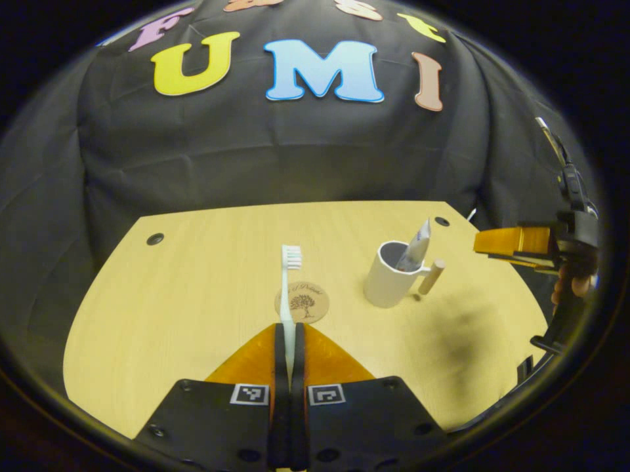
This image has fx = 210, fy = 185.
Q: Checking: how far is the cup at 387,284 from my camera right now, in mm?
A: The depth is 314 millimetres.
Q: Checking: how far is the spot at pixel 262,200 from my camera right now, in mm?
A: The depth is 731 millimetres.
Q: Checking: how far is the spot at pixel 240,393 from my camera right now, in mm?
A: The depth is 52 millimetres.
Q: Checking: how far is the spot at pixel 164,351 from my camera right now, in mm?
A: The depth is 229 millimetres.
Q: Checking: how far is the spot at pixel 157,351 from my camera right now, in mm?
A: The depth is 225 millimetres.
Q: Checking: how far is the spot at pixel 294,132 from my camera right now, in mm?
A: The depth is 606 millimetres.
